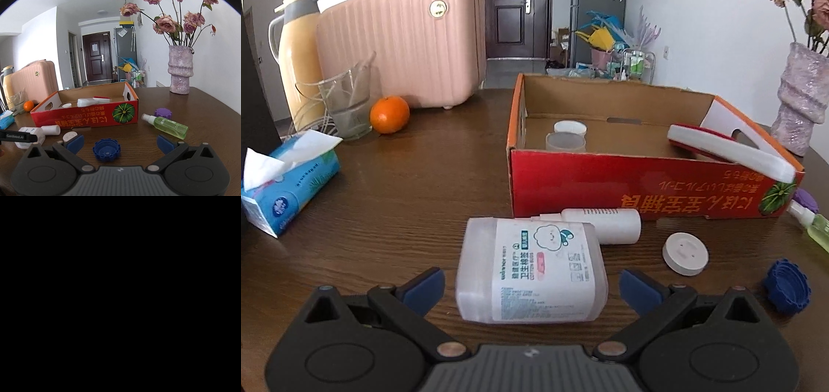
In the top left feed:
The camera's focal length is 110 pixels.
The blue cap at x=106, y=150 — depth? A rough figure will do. 21 cm.
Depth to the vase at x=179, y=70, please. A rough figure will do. 45 cm.
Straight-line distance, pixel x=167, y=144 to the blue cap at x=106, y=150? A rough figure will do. 14 cm.
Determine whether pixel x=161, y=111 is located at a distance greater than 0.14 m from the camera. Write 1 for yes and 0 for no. 1
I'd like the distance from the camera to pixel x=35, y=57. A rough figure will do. 214 cm.
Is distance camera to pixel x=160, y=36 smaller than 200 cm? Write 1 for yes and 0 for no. 1
